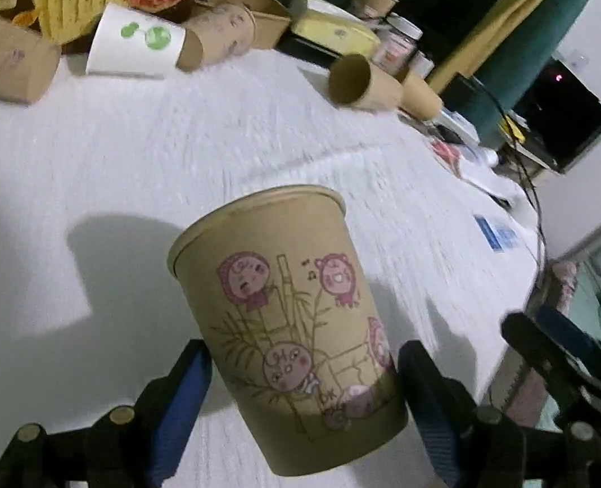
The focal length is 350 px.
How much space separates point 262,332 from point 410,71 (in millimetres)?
487

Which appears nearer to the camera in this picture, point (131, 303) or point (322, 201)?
point (322, 201)

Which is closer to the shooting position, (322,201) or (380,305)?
(322,201)

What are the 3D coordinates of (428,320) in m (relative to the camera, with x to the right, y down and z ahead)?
(0.105, 0.062, 0.265)

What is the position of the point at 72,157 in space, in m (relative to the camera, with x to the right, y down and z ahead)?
(-0.159, -0.062, 0.199)

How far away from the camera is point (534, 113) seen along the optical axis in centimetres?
139.1

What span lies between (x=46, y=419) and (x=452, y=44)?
1.15 metres

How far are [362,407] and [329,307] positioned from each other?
0.03 meters

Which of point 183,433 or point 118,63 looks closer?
point 183,433

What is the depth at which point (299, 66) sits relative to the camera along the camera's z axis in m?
0.44

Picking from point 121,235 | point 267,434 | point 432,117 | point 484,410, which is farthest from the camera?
point 432,117

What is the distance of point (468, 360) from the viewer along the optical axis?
26.2cm

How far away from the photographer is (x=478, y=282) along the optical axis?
0.33 metres

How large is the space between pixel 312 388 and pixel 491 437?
49mm

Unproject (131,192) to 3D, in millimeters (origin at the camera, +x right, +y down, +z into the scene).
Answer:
(-111, -35, 208)

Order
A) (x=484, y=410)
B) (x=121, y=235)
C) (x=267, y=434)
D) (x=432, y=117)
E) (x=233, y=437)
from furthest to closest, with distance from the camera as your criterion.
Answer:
1. (x=432, y=117)
2. (x=121, y=235)
3. (x=233, y=437)
4. (x=267, y=434)
5. (x=484, y=410)

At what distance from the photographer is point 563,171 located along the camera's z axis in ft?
4.63

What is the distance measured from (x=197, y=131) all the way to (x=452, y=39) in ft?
3.10

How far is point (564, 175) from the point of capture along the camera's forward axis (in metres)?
1.54

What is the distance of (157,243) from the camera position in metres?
0.20

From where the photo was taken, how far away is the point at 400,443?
0.623 ft

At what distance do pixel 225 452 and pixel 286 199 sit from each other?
129 mm

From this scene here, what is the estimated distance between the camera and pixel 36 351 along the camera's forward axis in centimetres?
12.8
